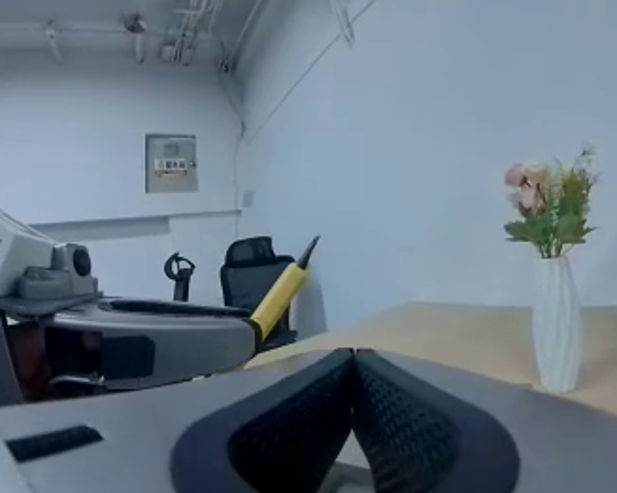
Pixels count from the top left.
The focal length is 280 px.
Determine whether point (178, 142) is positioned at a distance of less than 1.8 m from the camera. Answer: no
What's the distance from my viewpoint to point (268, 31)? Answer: roughly 2.03 m
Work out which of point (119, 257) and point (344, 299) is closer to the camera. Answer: point (344, 299)
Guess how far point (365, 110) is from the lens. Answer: roughly 1.21 m
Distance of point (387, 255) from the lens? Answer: roughly 1.23 m
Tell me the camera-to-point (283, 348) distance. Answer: roughly 0.84 m
